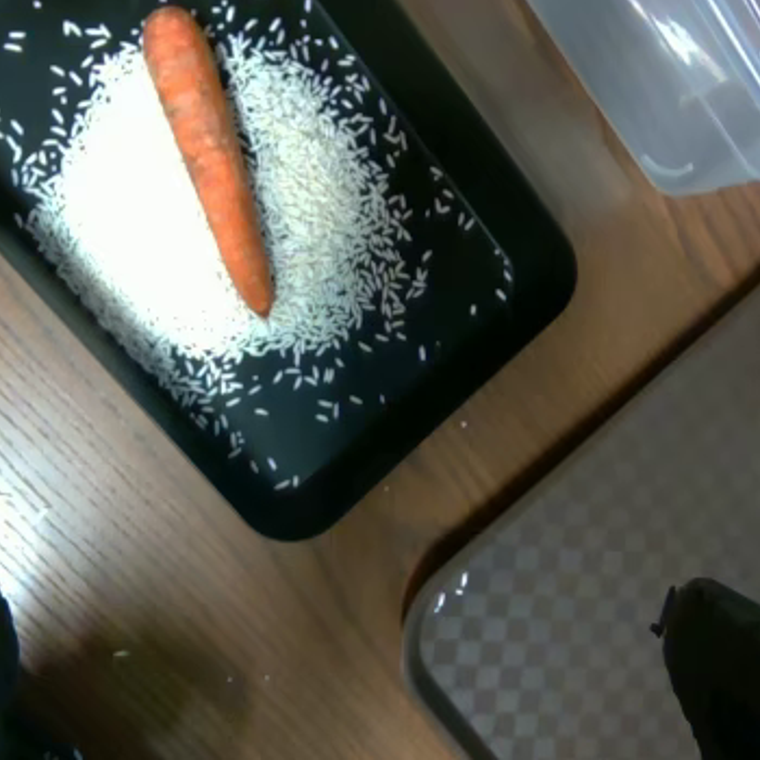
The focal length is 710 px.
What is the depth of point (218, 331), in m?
0.314
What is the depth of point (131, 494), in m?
0.312
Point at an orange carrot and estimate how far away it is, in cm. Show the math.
Location: (179, 53)
Opposite edges: (188, 170), (242, 152)
Size in pixels = sqrt((242 - 188)**2 + (170 - 152)**2) = 57 px
True size ~ 2.3 cm
Depth = focal length * true size / size in pixels = 710 * 2.3 / 57 = 28.6 cm
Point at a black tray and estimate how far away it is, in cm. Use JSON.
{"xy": [511, 257], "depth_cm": 34.4}
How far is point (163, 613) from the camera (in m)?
0.318
